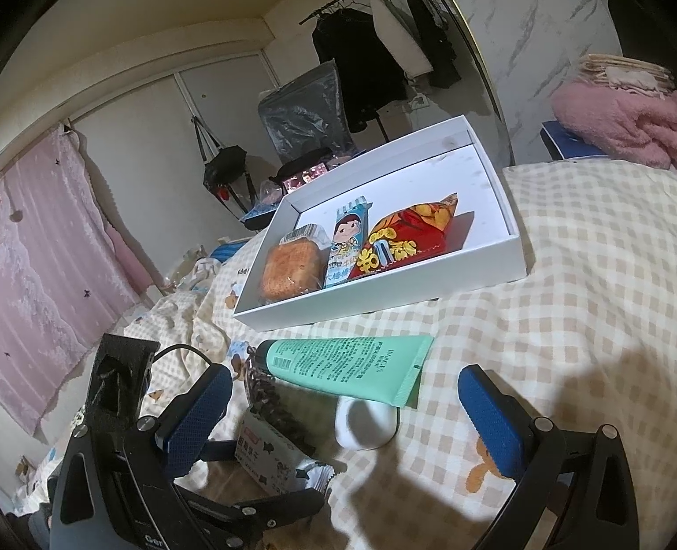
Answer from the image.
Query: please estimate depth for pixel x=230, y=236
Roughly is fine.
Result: Around 162 centimetres.
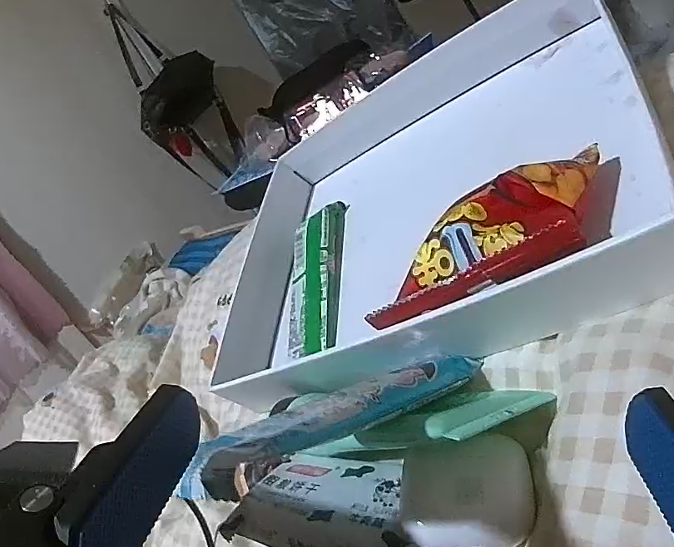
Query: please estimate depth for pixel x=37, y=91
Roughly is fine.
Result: Around 136 centimetres.
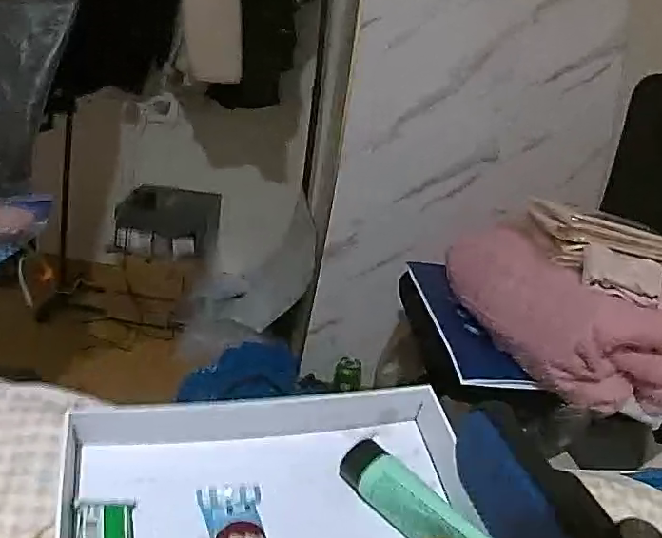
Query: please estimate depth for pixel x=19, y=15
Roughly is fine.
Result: Around 94 centimetres.
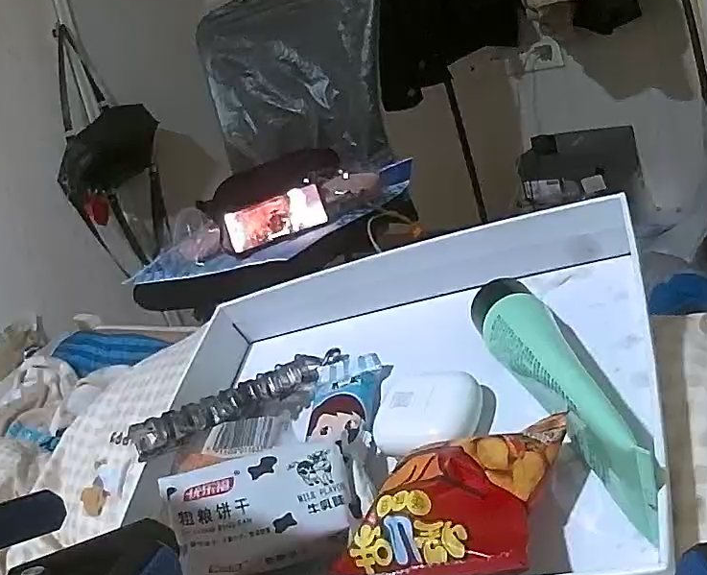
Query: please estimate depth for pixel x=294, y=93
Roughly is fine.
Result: Around 120 centimetres.
